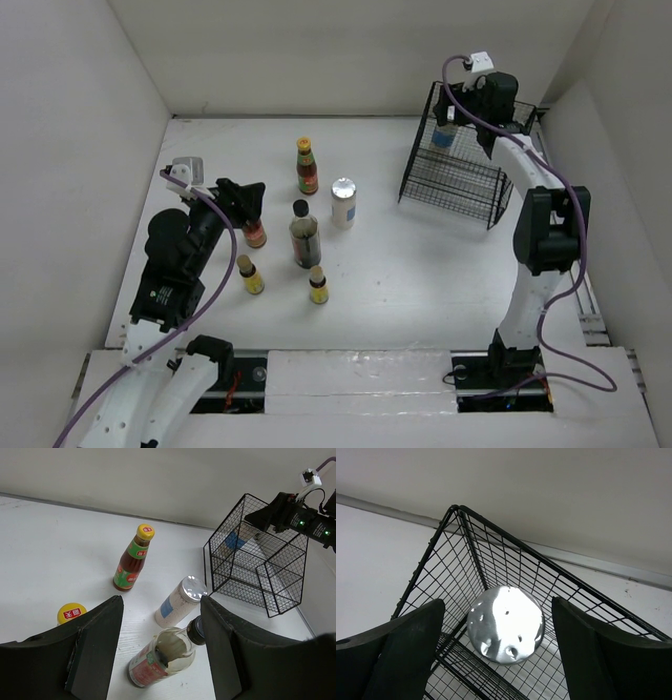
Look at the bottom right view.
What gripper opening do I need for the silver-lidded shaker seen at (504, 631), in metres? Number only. 0.056
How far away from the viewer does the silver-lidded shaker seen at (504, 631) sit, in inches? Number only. 5.8
